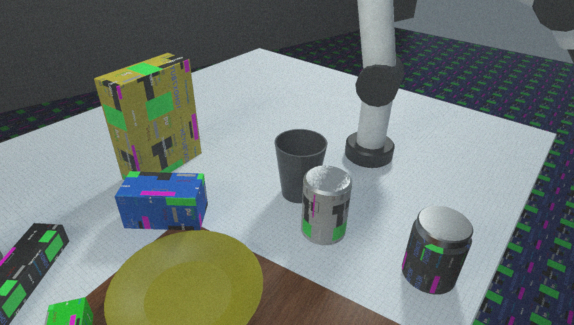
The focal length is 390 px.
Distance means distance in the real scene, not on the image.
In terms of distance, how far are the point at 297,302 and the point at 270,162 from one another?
34.1cm

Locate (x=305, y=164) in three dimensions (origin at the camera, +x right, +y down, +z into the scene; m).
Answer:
(0.031, 0.004, 0.642)

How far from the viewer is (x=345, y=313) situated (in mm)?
520

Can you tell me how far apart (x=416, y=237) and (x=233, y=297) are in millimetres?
260

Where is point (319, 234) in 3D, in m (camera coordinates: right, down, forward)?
(0.051, 0.112, 0.603)

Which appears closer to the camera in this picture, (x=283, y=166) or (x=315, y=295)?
(x=315, y=295)

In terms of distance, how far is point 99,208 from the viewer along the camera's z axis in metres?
0.686

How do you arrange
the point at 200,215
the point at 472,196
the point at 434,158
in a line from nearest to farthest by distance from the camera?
the point at 200,215
the point at 472,196
the point at 434,158

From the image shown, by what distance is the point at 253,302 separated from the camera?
0.507m

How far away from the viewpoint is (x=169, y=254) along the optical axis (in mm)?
585

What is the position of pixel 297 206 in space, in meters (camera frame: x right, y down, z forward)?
(0.019, 0.079, 0.698)

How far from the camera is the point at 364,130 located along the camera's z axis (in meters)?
0.779

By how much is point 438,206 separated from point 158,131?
0.494 m

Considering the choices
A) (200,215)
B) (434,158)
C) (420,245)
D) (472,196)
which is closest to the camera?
(420,245)

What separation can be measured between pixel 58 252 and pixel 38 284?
0.178ft

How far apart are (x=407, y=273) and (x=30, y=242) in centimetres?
54.7

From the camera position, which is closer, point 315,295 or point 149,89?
point 315,295

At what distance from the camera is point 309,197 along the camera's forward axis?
0.576 m

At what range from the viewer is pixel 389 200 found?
716 millimetres

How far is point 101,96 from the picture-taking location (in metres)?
0.650

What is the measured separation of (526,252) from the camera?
1772 mm

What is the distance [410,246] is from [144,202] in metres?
0.405

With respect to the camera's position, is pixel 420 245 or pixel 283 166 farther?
pixel 283 166
